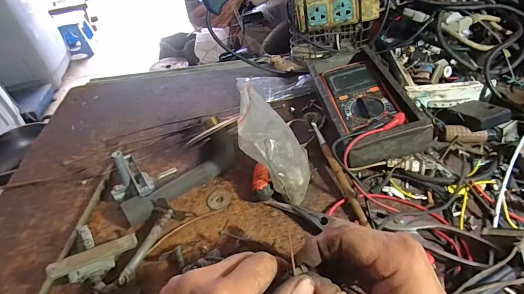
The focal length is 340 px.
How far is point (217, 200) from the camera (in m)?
0.415
